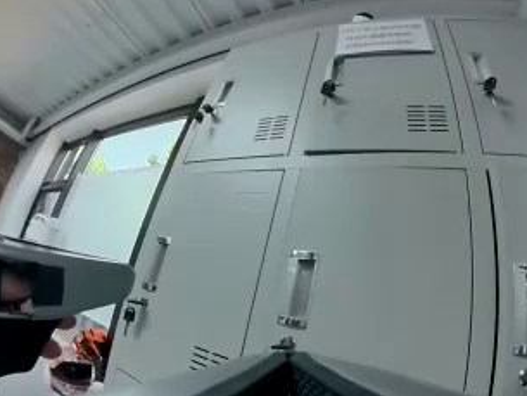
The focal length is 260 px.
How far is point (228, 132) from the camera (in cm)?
52.8
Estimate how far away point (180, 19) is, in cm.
149.5
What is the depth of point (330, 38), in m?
0.552
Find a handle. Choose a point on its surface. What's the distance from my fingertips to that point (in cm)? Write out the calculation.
Where the fingertips would meet: pixel (278, 350), depth ≈ 10.7 cm
Handle: pixel (303, 260), depth ≈ 36.3 cm
Ahead = object depth − fingertip depth = 36.3 − 10.7 = 25.6 cm
Right of the fingertips ≈ 1.9 cm
Down from the fingertips ≈ -0.8 cm
Distance = √(ahead² + right² + down²) = √(25.6² + 1.9² + (-0.8)²) = 25.7 cm
